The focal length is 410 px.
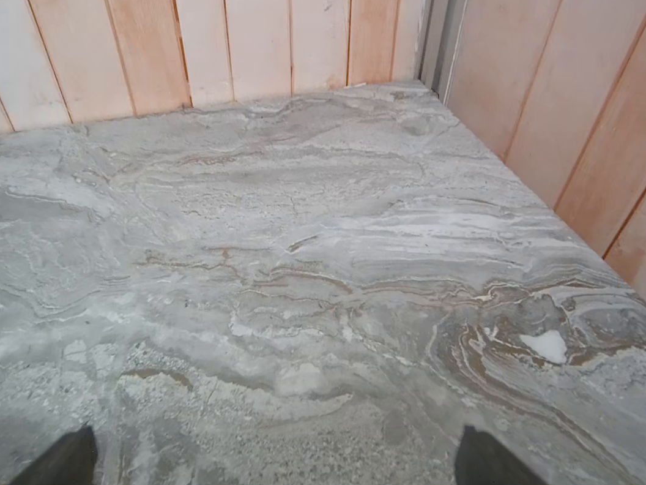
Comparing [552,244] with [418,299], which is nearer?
[418,299]

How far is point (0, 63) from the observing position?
1.227 feet

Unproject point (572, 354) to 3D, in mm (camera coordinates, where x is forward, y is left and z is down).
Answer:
(233, -128, 54)

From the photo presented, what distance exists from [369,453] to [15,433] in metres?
0.17

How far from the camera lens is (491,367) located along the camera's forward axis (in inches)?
8.88

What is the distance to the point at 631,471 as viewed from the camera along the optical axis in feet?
0.64

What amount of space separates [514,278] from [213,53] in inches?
13.50

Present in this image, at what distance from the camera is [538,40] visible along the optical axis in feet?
1.10

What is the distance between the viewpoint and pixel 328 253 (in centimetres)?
27.8

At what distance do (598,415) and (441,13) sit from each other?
0.36m

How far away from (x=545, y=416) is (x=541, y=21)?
0.28m

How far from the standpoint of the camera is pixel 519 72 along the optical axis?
36.2 centimetres

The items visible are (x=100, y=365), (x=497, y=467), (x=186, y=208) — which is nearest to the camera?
(x=497, y=467)

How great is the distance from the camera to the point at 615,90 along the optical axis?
28.6 cm

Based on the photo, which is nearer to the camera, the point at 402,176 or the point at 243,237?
the point at 243,237

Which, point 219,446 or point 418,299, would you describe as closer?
point 219,446

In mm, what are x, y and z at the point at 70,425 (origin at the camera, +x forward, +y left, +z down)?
(192, 123, 83)

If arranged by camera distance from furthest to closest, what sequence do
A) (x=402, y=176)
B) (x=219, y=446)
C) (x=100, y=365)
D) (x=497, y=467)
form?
(x=402, y=176)
(x=100, y=365)
(x=219, y=446)
(x=497, y=467)

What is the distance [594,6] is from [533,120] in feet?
0.28

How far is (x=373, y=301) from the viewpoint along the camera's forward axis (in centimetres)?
25.2

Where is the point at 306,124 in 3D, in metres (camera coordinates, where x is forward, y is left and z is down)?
(0.399, 0.018, -0.110)

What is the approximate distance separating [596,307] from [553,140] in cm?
14.0

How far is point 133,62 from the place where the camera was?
401mm
